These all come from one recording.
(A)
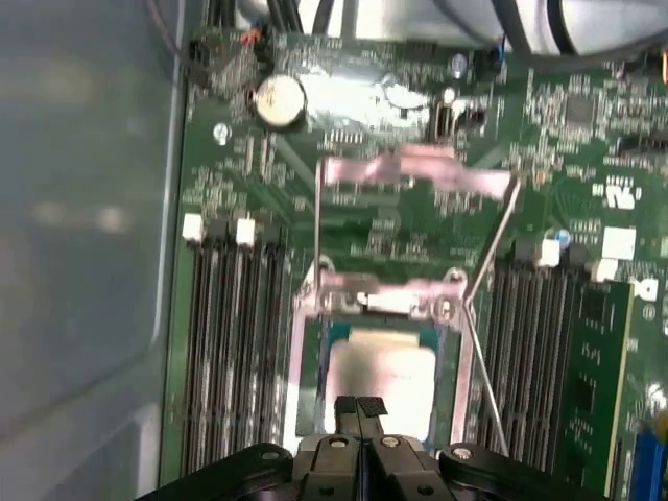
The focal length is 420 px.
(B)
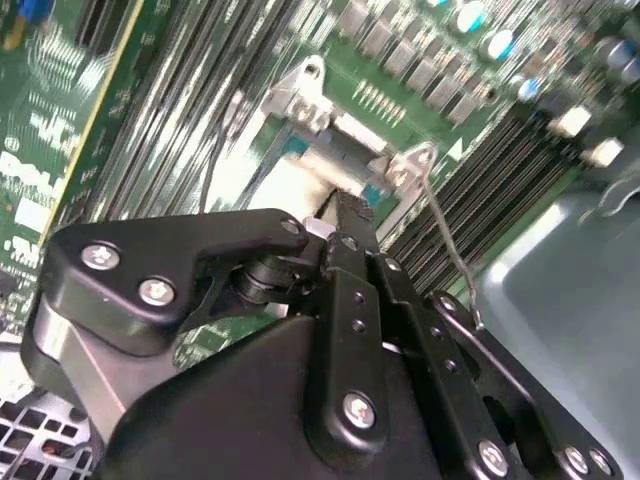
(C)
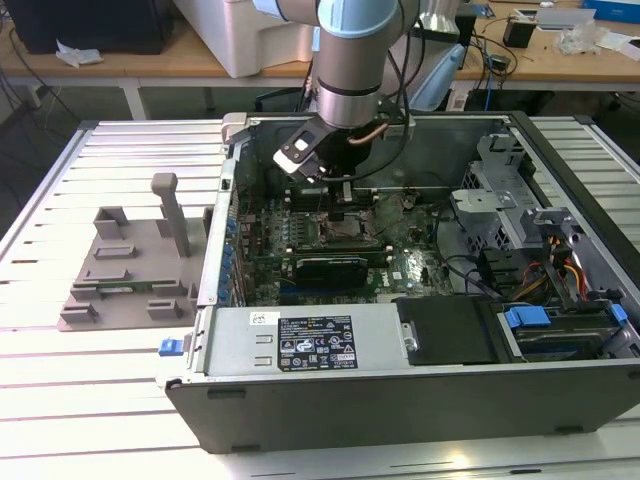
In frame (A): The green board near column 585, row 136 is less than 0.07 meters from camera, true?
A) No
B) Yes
A)
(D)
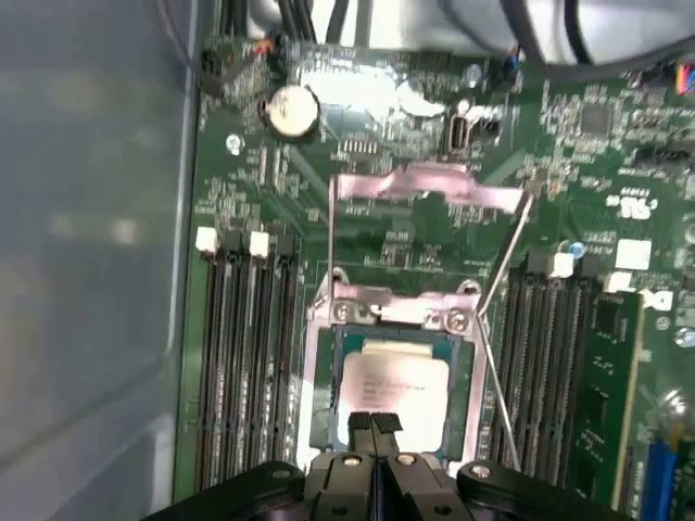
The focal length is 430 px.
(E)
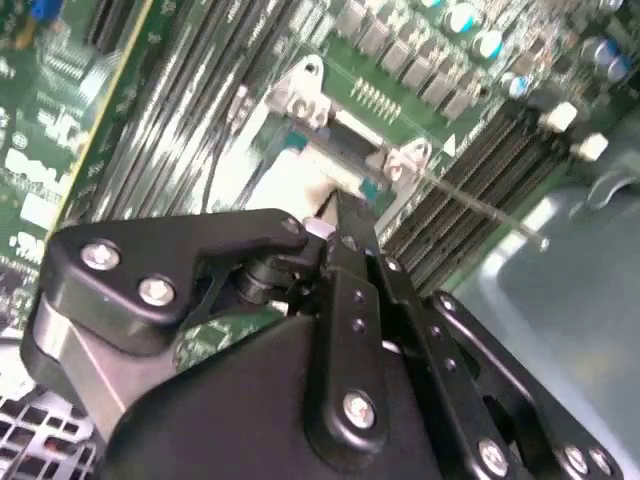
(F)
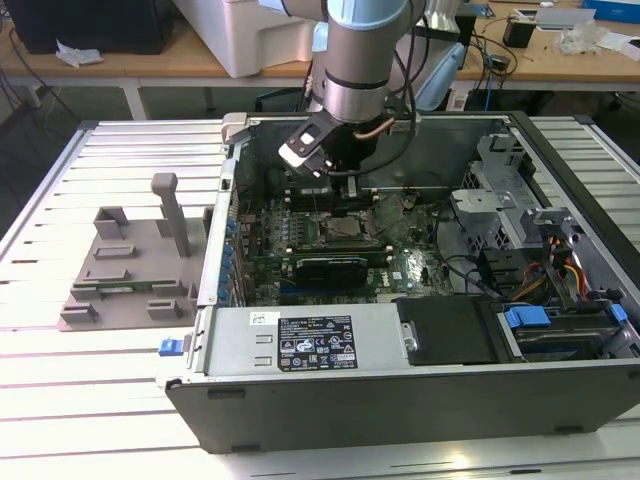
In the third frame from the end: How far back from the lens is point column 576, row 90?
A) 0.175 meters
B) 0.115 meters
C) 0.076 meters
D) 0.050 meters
A)
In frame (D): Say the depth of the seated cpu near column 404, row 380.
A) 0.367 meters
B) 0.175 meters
B)
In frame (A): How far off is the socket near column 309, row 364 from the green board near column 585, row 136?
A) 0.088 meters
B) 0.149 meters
B)
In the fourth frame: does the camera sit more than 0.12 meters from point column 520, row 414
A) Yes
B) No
A)
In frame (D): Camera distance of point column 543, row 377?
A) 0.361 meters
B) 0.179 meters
B)
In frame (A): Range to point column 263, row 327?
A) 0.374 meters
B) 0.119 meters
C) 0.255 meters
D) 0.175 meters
D)
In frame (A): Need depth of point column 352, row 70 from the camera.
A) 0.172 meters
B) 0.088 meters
A)
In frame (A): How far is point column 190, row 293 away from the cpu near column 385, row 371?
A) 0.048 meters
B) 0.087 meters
B)
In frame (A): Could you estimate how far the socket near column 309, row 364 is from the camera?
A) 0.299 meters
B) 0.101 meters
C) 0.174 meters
C)
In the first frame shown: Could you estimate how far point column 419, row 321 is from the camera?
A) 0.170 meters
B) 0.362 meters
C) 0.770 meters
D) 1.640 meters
A)
